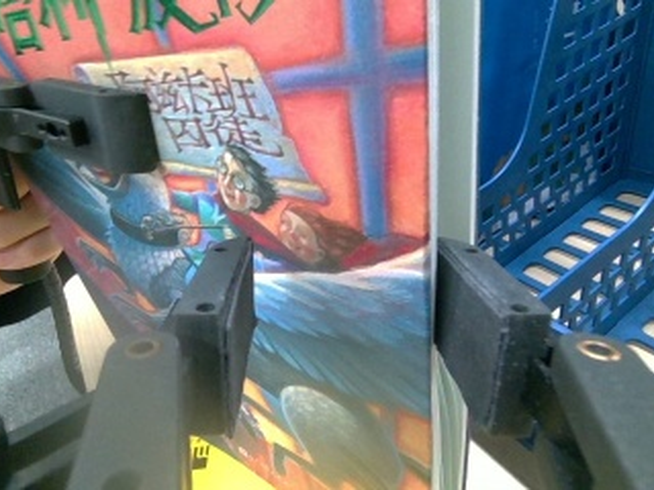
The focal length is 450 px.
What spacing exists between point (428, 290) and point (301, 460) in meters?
0.121

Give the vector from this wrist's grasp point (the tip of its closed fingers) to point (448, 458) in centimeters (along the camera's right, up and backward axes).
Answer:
(3.2, -5.5, -1.7)

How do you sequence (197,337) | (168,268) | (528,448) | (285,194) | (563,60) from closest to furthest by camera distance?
1. (197,337)
2. (285,194)
3. (168,268)
4. (528,448)
5. (563,60)

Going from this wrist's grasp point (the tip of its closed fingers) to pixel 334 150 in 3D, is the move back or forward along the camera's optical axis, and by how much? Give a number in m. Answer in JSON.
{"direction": "back", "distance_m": 0.030}

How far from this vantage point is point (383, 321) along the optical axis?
9.7 cm

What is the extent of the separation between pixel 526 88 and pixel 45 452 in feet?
1.204

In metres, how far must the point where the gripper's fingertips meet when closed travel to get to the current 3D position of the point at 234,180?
0.037

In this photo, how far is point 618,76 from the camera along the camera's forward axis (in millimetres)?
329

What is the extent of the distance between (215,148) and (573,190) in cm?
33.1

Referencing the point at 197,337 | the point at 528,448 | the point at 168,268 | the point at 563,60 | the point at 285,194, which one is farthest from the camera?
the point at 563,60

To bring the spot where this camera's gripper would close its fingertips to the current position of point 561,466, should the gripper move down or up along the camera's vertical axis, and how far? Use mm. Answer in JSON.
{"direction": "down", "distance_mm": 25}

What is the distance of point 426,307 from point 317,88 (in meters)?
0.047

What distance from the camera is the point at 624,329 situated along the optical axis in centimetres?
28.4

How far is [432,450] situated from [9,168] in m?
0.168

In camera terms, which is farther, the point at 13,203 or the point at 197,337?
the point at 13,203

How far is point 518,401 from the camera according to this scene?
0.245 feet

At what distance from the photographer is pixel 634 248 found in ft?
0.856

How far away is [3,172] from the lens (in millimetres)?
153

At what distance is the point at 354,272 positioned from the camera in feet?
0.311

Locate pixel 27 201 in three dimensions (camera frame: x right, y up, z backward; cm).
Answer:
(-13.1, 1.9, -18.6)

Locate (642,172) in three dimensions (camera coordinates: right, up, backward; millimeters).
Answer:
(261, 60, -380)

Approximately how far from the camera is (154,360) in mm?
61

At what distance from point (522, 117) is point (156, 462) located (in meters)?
0.366

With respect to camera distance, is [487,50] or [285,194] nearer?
[285,194]

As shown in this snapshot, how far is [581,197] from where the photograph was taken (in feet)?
1.214

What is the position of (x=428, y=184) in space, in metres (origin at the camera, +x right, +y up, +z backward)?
(0.017, 0.010, -0.078)
